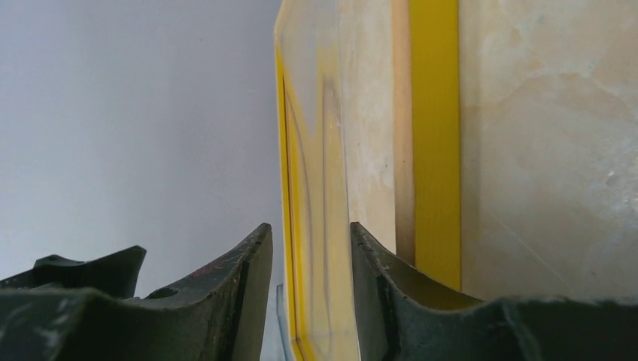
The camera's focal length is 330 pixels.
Query: What's the distance between the gripper's fingertips and the yellow bar located at (439, 180) (inches)?
Result: ~2.5 inches
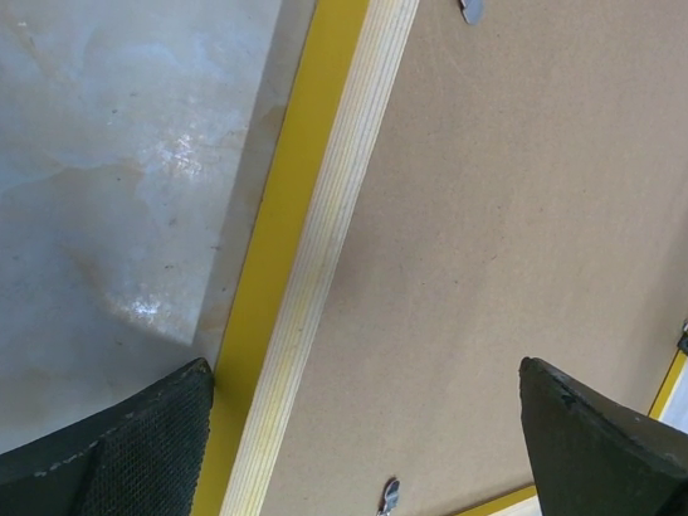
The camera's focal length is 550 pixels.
Query: What's the distance between the gripper's fingertips and the small metal clip located at (389, 502) (inches)?
Result: ~4.4 inches
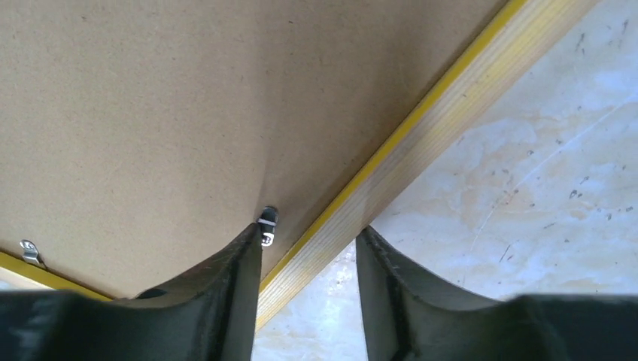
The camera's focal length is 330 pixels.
Query: What's the distance between the gripper's fingertips and the metal clip located at (268, 217) (inches)?
Result: ~0.9 inches
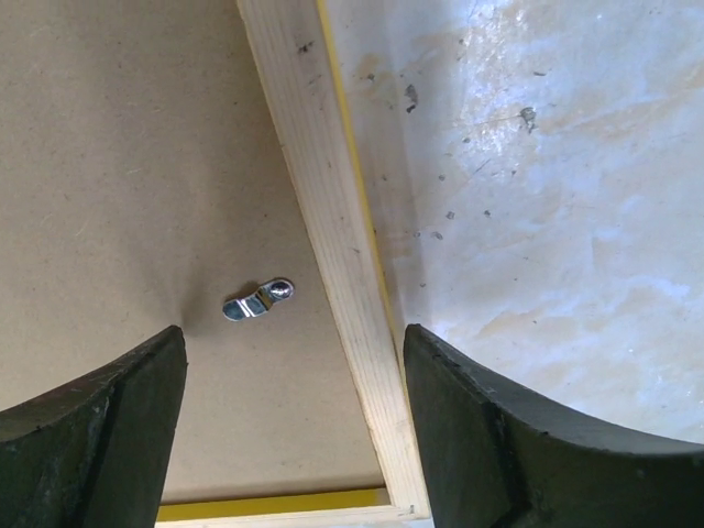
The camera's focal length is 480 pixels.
Query: What's the distance between the gripper's fingertips and the small metal clip (inches)?
Result: ~0.7 inches
